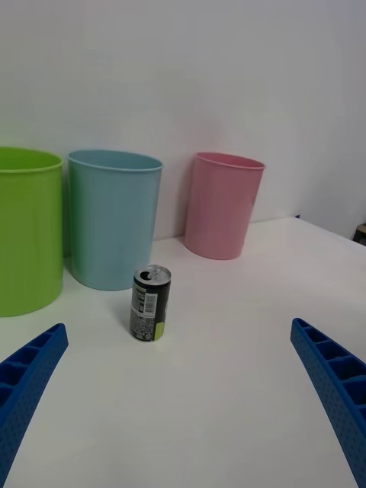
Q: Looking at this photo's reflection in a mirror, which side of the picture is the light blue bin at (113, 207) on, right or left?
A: Right
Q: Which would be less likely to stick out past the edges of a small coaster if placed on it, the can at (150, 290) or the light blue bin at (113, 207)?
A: The can
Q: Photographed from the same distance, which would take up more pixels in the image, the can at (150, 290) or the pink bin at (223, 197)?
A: The pink bin
